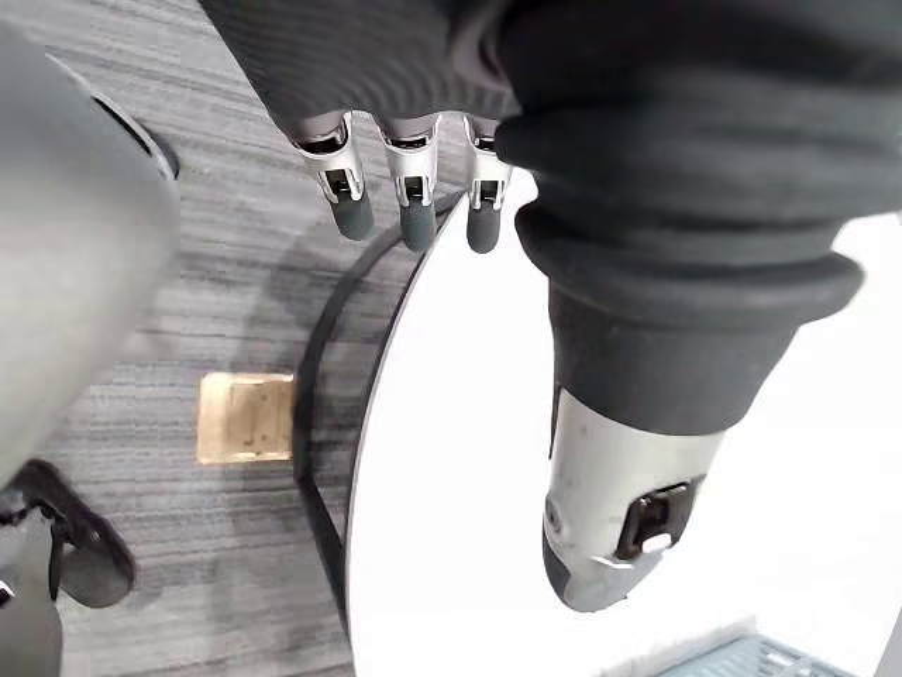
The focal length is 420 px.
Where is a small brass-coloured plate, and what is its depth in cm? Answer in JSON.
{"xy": [245, 408], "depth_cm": 56.9}
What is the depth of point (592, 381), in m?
0.070
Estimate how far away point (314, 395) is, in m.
0.599
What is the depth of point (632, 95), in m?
0.046
